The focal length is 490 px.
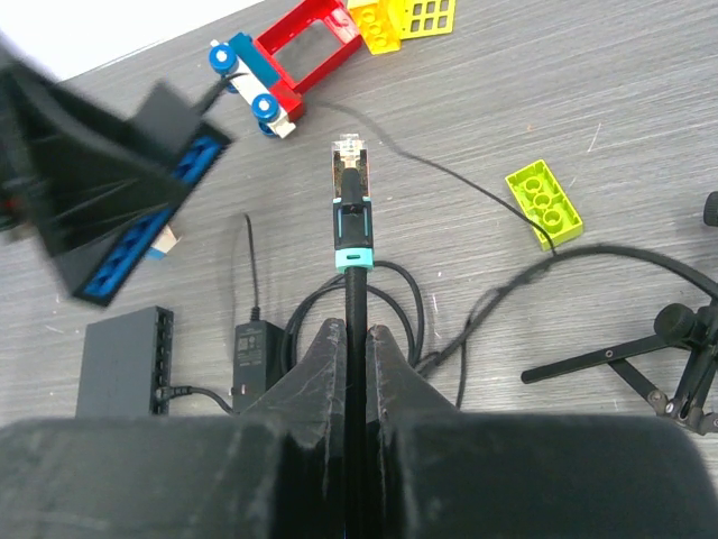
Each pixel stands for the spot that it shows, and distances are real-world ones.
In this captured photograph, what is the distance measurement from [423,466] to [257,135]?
0.552m

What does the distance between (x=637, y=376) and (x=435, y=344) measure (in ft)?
0.476

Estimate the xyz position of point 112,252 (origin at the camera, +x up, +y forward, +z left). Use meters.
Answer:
(0.010, 0.278, 0.140)

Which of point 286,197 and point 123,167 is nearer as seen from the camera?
point 123,167

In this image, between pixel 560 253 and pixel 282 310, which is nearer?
pixel 560 253

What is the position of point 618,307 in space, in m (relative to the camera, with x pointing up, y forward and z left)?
(-0.027, 0.339, -0.185)

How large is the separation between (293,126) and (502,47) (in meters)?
0.216

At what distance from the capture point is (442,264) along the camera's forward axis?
0.405 meters

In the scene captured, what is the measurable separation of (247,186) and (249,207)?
0.088 feet

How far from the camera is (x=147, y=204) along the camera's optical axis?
0.276 meters

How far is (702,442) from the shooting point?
294 millimetres

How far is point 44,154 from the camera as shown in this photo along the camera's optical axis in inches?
8.77

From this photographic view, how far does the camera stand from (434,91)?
467 mm

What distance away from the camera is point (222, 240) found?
0.516 m

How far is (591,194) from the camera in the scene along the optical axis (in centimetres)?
37.3

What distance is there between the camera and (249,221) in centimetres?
50.8

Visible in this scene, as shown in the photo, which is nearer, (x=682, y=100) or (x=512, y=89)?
(x=682, y=100)

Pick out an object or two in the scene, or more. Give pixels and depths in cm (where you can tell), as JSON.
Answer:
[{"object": "black cable", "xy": [355, 294]}, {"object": "teal boot", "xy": [355, 258], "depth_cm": 13.8}]
